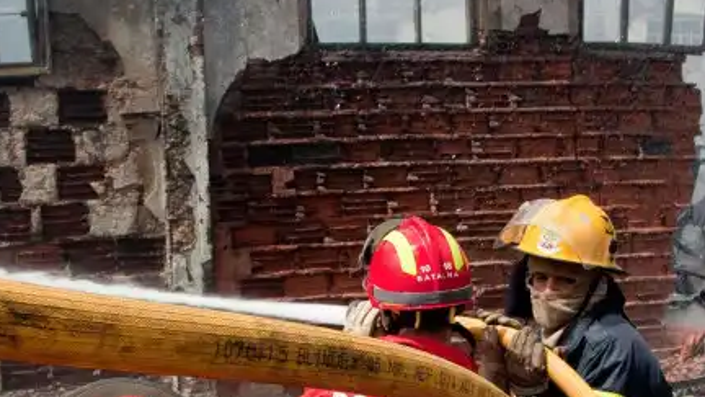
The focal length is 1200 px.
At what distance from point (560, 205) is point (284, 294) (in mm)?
4866

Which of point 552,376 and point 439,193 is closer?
point 552,376

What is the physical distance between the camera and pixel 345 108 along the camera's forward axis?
855cm

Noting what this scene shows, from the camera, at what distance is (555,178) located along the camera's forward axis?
9241 millimetres

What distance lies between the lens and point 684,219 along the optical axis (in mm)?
15970

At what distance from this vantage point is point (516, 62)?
9093 mm

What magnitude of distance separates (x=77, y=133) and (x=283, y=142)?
1.42m

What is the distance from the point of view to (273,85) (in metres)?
8.31

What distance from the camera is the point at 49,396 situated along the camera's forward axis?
25.4 feet

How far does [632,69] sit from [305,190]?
9.40 ft

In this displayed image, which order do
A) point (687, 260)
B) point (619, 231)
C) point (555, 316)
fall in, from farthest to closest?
1. point (687, 260)
2. point (619, 231)
3. point (555, 316)

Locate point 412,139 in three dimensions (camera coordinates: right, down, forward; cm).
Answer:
(42, -42, 874)

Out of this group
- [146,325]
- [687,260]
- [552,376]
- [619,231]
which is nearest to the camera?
[146,325]

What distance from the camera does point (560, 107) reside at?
9.25m

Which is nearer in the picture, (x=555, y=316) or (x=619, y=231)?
(x=555, y=316)

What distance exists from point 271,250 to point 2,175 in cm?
191

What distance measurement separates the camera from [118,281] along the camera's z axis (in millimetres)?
7990

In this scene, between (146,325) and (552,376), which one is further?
(552,376)

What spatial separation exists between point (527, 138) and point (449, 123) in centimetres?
65

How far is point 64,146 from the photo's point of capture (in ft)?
25.8

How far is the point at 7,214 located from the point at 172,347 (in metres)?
6.53

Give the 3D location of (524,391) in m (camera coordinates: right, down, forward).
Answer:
(0.42, 0.48, 2.99)

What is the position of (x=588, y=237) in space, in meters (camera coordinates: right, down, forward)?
(0.68, 0.12, 3.57)
